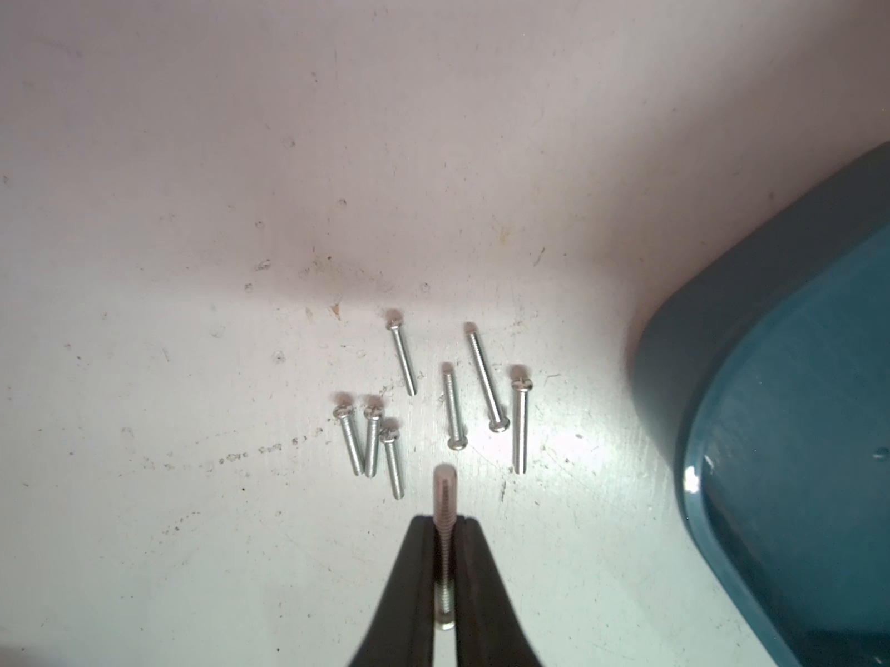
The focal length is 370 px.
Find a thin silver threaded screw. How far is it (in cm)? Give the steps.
Location: (342, 413)
Edge pixels: (341, 405), (356, 475)
Size in the image = √((356 - 341)² + (475 - 405)²) = 72 px
Real size ≈ 3.5 cm
Depth = focal length × real size / size in the image = 370 × 3.5 / 72 = 18.0 cm
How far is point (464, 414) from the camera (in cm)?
17.0
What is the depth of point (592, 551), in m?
0.182
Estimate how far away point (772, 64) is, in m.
0.131
